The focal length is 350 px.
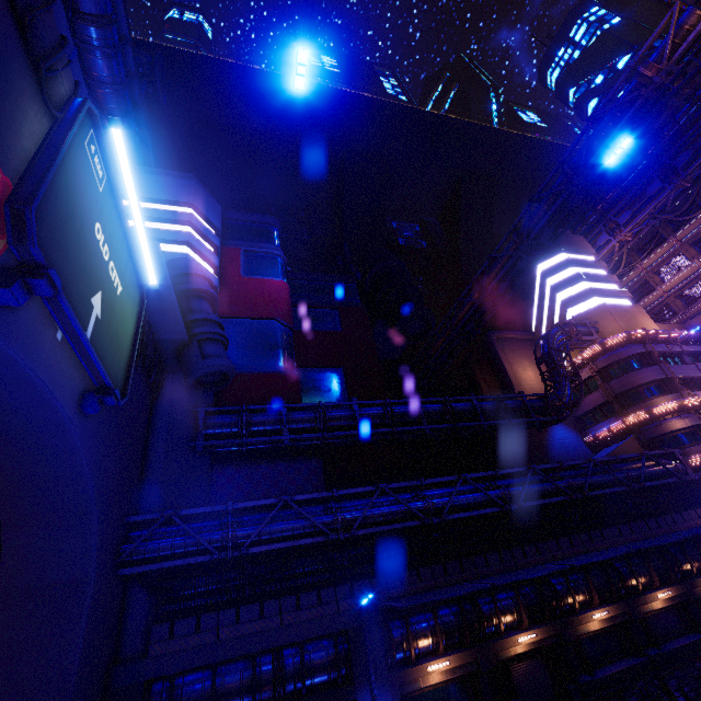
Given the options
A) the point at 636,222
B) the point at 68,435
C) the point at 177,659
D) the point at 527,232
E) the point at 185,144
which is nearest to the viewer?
the point at 68,435

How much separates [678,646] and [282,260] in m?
39.1

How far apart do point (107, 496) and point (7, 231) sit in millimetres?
10230

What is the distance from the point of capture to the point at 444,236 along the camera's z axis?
76250mm

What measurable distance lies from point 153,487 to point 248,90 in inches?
2439

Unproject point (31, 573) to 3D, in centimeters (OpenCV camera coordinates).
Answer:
(-1020, 712, 1120)

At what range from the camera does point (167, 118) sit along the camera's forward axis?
54.7 metres

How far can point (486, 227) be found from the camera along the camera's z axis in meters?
73.9

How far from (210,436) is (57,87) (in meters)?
17.9

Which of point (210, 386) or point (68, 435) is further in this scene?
point (210, 386)

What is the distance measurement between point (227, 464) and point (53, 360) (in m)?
14.2

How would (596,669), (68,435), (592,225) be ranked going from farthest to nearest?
(592,225) → (596,669) → (68,435)

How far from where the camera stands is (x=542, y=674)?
17.3 m

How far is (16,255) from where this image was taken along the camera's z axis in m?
6.70

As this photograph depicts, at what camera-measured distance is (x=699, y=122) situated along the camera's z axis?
132 feet

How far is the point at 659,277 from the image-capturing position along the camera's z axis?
1965 inches

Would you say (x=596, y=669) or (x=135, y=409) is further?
(x=596, y=669)

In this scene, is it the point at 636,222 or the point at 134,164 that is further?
the point at 636,222

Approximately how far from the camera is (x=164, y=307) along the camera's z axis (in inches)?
754

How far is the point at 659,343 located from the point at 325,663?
4278cm

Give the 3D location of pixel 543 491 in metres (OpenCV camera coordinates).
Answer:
(11.52, 8.39, 20.89)

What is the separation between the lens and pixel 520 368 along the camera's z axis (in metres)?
41.8

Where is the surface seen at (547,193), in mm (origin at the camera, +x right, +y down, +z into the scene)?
(12490, -9985, 22266)
